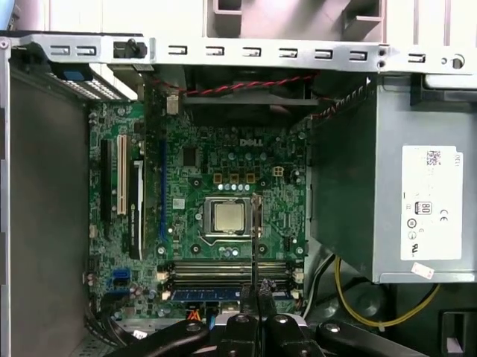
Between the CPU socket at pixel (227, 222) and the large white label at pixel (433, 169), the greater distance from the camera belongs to the CPU socket.
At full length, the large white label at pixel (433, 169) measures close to 3 inches.
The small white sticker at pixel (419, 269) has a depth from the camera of 8 inches.
